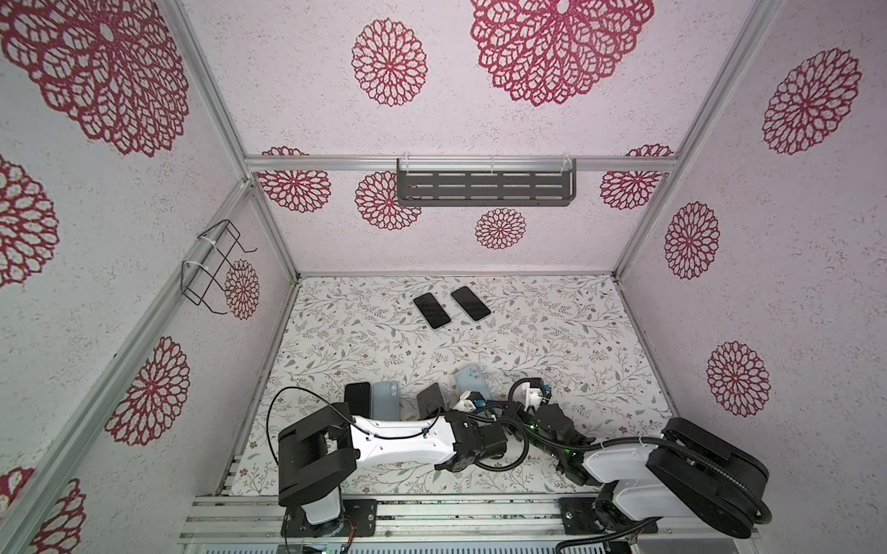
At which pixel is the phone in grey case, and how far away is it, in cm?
(435, 315), 111.9 cm
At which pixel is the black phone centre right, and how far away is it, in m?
(471, 304), 1.145 m
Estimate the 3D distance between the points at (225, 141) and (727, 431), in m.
1.423
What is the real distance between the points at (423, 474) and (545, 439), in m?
0.316
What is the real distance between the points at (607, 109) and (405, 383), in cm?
88.3
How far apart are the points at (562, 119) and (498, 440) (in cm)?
78.9
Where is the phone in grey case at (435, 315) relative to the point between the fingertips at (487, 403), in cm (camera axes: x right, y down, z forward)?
-13.4, -21.5, 26.0
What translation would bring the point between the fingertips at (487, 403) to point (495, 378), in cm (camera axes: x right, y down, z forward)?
4.0, -3.7, 12.1
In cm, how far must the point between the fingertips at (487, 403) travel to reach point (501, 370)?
16.0
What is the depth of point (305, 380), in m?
0.975
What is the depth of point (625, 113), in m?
0.864
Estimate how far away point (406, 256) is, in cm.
122.7
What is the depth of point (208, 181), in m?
0.814
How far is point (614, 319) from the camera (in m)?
1.123
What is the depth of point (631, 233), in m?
1.148
